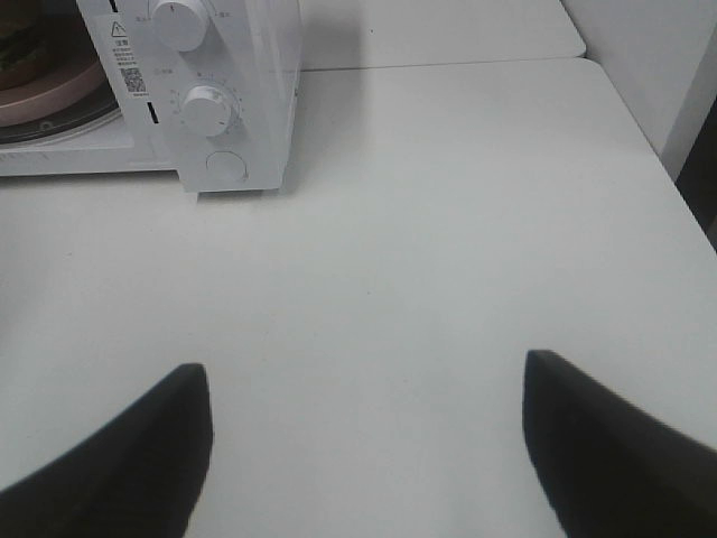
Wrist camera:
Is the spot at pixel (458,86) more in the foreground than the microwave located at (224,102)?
nope

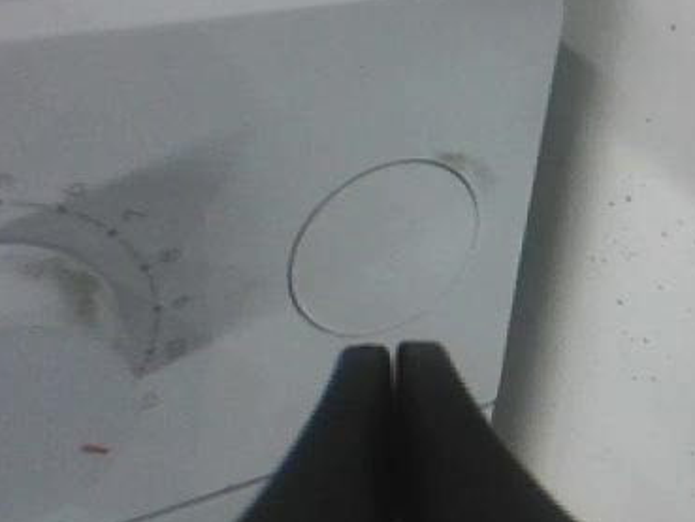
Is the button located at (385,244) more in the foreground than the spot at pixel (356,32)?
nope

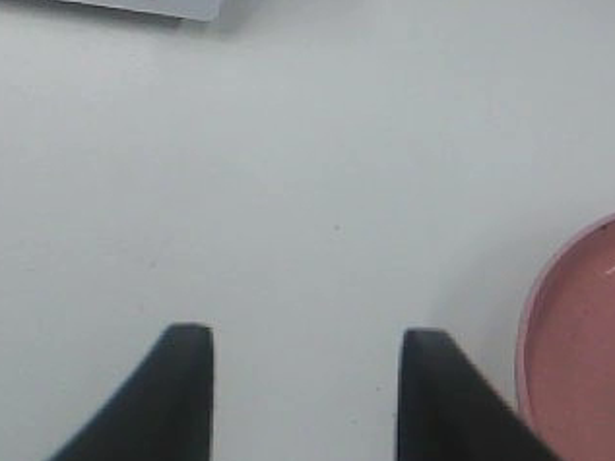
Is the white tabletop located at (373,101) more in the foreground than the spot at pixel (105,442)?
nope

